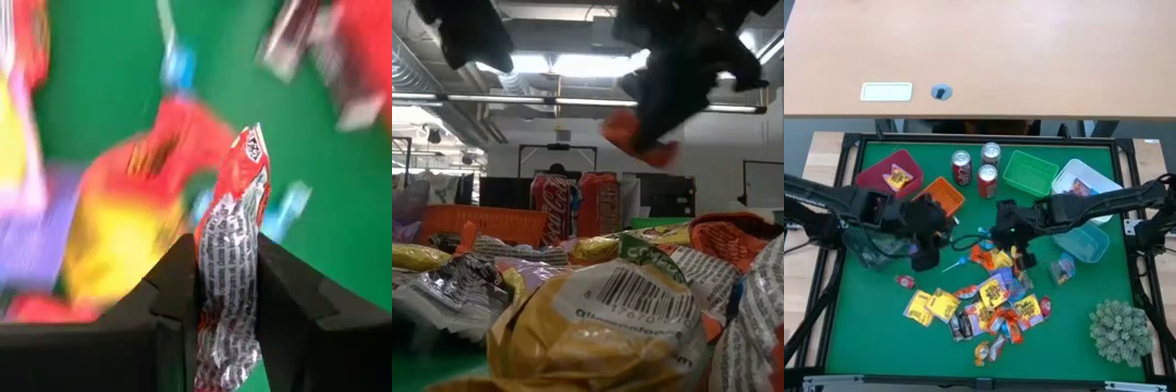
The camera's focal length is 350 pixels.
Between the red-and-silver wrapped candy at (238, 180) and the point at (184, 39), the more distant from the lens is the point at (184, 39).
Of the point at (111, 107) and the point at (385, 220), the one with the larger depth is the point at (385, 220).
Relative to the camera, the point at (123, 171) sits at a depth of 19.3cm.
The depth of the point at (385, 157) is 25.5cm.
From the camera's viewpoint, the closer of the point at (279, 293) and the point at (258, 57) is the point at (279, 293).
